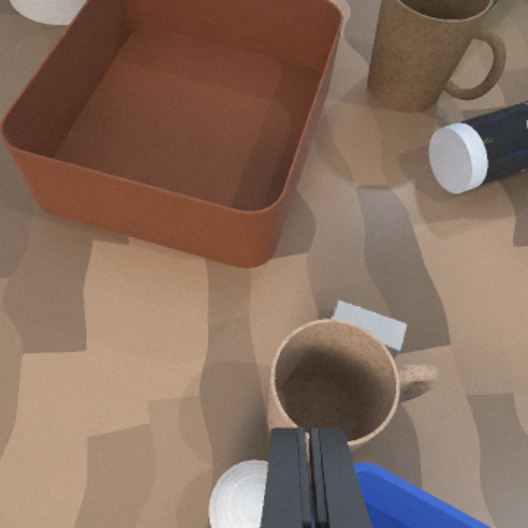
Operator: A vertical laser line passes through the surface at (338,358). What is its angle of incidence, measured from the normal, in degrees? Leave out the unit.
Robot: 88
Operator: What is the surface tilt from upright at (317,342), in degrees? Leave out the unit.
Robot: 2
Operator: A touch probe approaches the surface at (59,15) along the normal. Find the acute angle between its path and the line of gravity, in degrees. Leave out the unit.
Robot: 90
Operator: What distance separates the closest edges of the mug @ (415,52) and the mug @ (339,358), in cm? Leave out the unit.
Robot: 26
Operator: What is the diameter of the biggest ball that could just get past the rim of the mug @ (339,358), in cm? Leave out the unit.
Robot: 7
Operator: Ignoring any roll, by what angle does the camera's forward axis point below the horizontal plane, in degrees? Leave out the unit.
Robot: 61
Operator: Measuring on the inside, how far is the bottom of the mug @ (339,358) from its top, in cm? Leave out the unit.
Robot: 9
